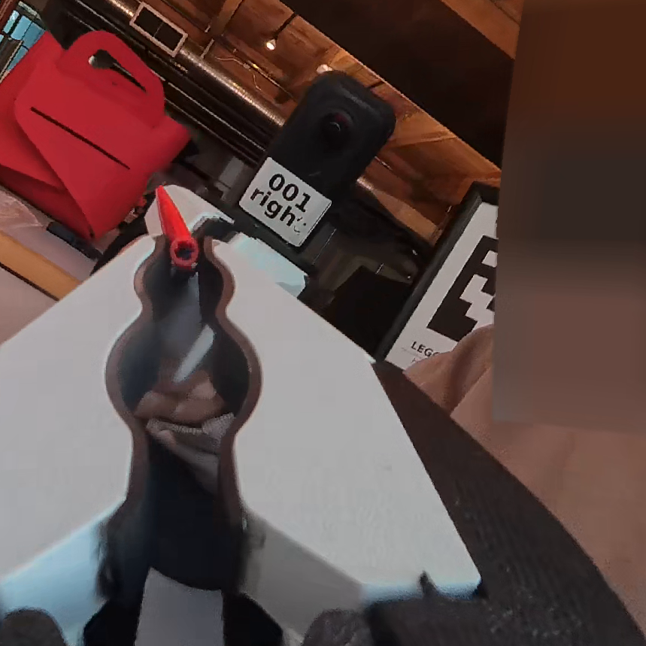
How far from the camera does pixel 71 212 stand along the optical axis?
95.8 centimetres

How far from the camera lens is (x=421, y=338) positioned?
89.3 centimetres

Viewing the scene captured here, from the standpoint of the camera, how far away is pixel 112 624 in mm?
227

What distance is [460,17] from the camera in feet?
13.621

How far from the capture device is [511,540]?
0.076 m

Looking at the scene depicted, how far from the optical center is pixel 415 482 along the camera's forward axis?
81 mm

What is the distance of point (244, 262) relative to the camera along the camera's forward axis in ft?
0.395

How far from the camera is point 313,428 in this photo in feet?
0.281
